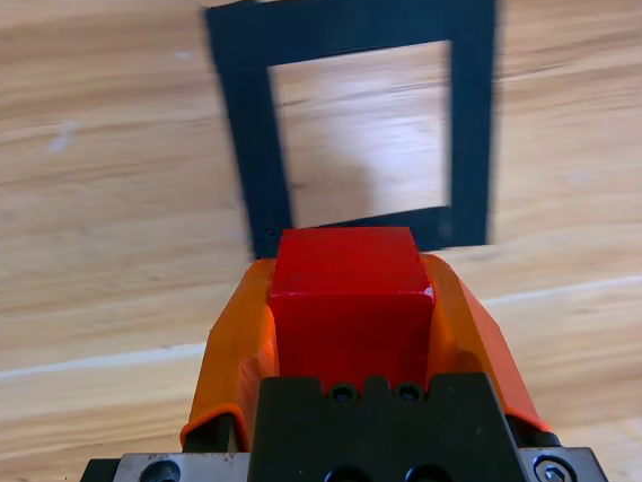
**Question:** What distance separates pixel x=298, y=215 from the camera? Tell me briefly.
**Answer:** Maybe 7.0 in.

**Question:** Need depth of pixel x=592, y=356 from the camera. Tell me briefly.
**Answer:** Approximately 8.7 in.

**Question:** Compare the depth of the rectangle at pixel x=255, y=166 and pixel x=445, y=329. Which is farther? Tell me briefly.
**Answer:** That's the rectangle at pixel x=255, y=166.

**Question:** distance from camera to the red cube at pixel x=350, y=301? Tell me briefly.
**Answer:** The camera is 4.3 in from the red cube at pixel x=350, y=301.

